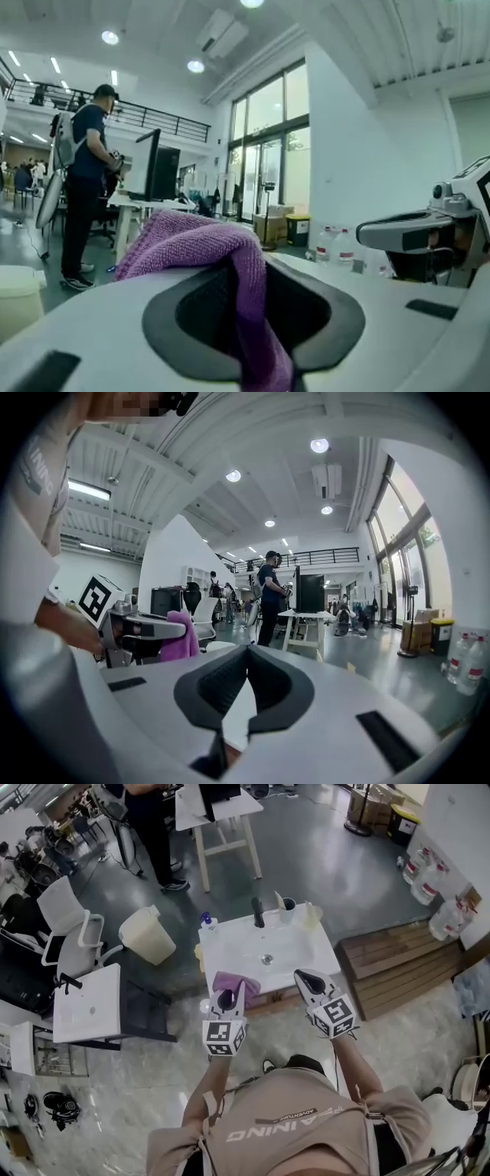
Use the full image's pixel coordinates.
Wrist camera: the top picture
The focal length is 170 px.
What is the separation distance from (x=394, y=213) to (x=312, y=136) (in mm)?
1973

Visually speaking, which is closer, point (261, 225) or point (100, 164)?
point (100, 164)

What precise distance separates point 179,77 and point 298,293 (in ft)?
23.346

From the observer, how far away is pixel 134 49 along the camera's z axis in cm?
388.2

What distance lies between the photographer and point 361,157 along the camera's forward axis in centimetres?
238.4

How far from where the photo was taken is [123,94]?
174.90 inches

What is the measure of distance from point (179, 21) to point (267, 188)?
5144 millimetres

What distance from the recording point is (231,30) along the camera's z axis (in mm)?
3207

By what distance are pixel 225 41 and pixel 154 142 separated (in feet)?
15.463

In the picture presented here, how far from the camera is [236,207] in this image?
5.066 metres

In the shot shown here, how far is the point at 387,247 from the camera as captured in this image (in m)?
0.163

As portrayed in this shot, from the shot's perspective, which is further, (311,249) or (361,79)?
(311,249)

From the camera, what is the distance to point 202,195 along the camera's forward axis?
220.31 inches

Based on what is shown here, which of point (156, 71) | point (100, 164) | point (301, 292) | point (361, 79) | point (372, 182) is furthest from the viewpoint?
point (156, 71)

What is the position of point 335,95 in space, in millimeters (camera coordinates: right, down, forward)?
(1710, -1830, 2651)

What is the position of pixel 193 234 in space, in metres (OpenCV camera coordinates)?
(-0.028, 0.022, 0.092)

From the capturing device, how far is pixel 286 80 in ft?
13.013

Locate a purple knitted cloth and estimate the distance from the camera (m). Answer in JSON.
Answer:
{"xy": [197, 249], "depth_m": 0.087}
